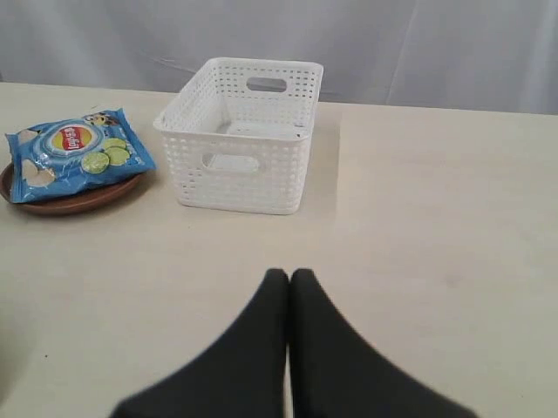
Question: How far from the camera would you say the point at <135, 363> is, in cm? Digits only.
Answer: 29.8

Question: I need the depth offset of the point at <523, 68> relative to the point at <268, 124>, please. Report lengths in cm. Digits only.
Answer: 32.9

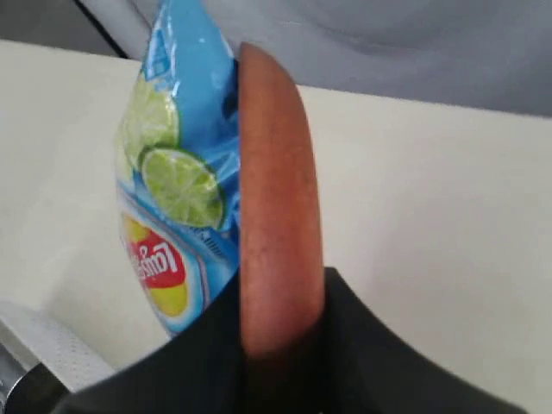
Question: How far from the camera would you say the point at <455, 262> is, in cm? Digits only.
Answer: 32.0

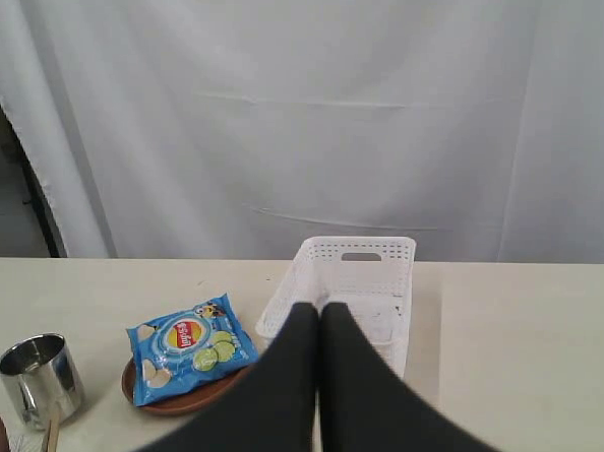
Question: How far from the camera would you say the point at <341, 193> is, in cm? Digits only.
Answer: 113.3

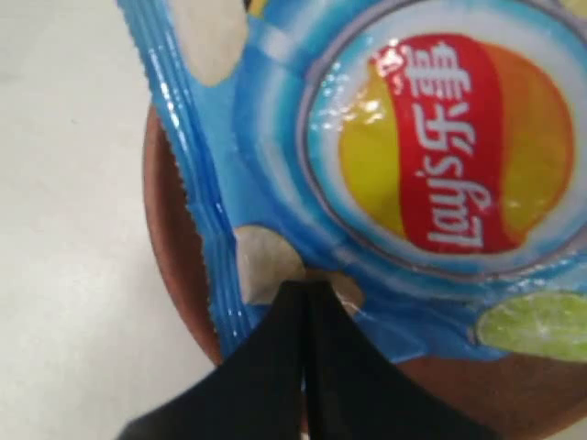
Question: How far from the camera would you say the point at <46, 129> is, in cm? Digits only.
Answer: 12.7

